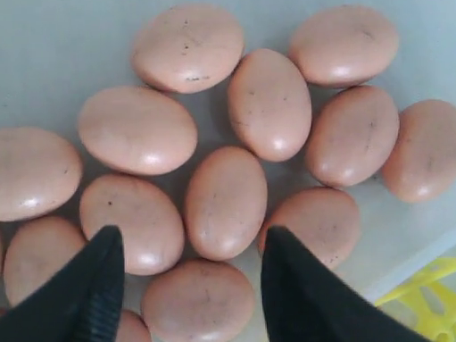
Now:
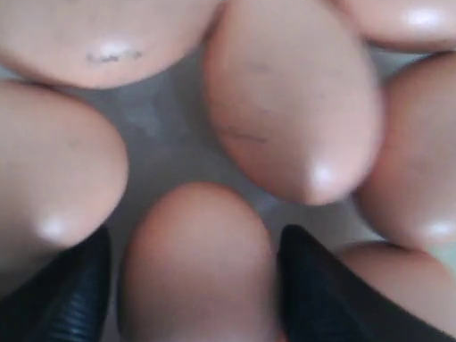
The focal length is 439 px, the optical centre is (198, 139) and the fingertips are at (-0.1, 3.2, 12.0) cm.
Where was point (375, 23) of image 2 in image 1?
[317, 75]
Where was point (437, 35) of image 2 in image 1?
[347, 79]
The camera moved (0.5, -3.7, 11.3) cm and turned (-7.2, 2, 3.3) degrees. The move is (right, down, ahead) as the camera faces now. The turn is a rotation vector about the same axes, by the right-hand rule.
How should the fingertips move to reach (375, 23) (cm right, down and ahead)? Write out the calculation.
Same point in image 1: (317, 75)
Lens distortion: small
Without the rotation = (317, 75) rotated by (7.2, -2, -3.3) degrees = (298, 12)
Shift in x = 298 - 375 = -77 px
Pixels from centre = 298 - 198 = 100 px
Depth = (focal length · move right - pixels from centre · move ahead) / shift = (439 · 0.5 - 100 · 11.3) / (-77) = (219.5 - 1130) / (-77) = -910.5 / (-77) = 11.8 cm
Right of the camera = (x - centre x) · depth / focal length = (375 - 198) · 11.8 / 439 = 4.8 cm
Down from the camera = (y - centre y) · depth / focal length = (23 - 139) · 11.8 / 439 = -3.1 cm
From the fingertips = (right, down, depth) - fingertips = (4.8, -3.1, 11.8) - (-0.1, 3.2, 12.0) = (4.9, -6.3, -0.2) cm
Between the fingers? no
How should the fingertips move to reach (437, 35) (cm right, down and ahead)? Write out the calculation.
Same point in image 1: (347, 79)
Lens distortion: small
Without the rotation = (347, 79) rotated by (7.2, -2, -3.3) degrees = (328, 14)
Shift in x = 328 - 437 = -109 px
Pixels from centre = 328 - 198 = 130 px
Depth = (focal length · move right - pixels from centre · move ahead) / shift = (439 · 0.5 - 130 · 11.3) / (-109) = (219.5 - 1469) / (-109) = -1249.5 / (-109) = 11.5 cm
Right of the camera = (x - centre x) · depth / focal length = (437 - 198) · 11.5 / 439 = 6.3 cm
Down from the camera = (y - centre y) · depth / focal length = (35 - 139) · 11.5 / 439 = -2.7 cm
From the fingertips = (right, down, depth) - fingertips = (6.3, -2.7, 11.5) - (-0.1, 3.2, 12.0) = (6.4, -5.9, -0.5) cm
Between the fingers? no
